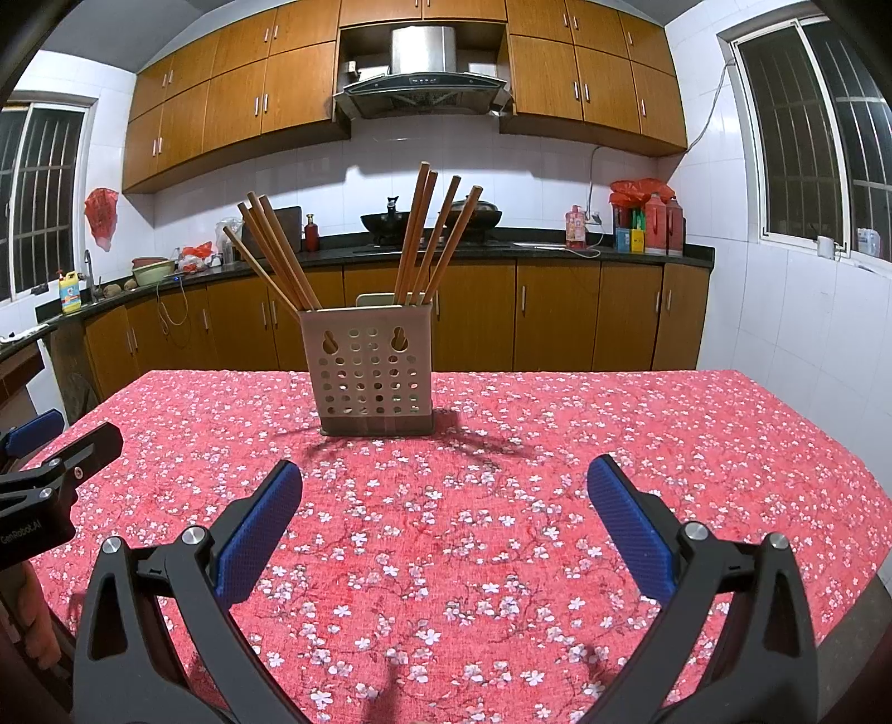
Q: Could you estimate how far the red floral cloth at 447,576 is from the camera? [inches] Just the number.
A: 7.8
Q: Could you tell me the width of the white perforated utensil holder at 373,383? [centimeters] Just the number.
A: 12.7
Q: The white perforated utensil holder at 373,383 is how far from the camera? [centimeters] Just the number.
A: 34.5
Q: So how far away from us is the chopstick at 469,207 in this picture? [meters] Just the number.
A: 0.261
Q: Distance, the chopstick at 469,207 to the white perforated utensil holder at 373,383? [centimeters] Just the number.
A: 19.4
